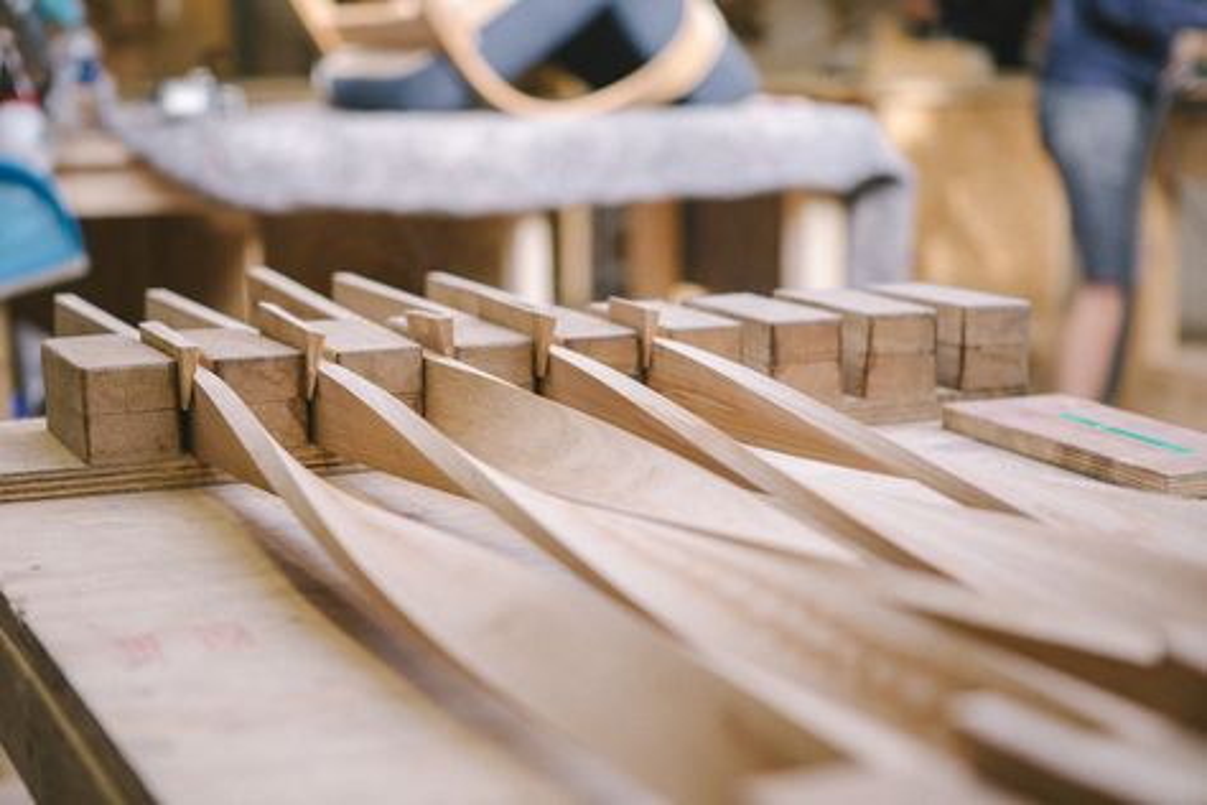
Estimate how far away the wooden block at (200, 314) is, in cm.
145.8
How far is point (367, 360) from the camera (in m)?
1.191
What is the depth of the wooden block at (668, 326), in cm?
131.2
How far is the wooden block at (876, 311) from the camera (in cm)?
137.8
